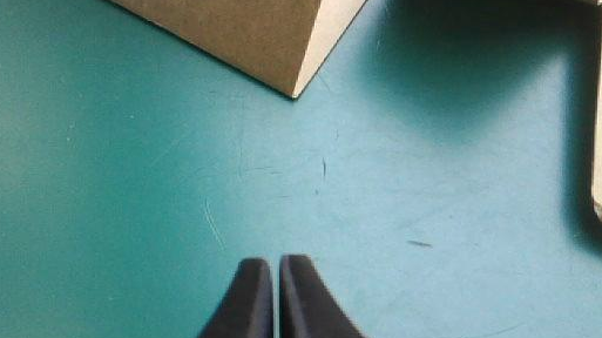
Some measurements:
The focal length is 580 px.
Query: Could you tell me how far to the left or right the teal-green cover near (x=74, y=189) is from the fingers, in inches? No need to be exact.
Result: left by 3 inches
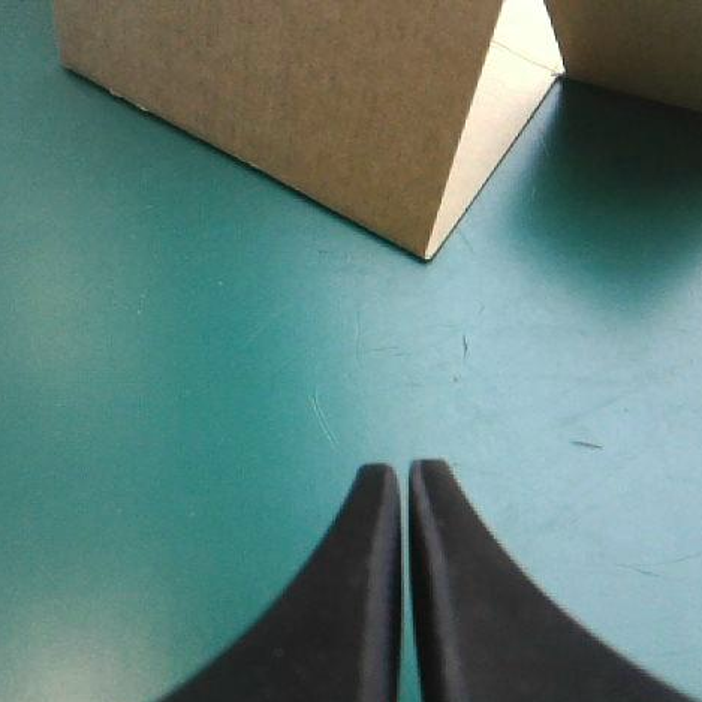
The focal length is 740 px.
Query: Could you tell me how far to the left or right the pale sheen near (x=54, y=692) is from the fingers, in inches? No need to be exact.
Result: left by 4 inches
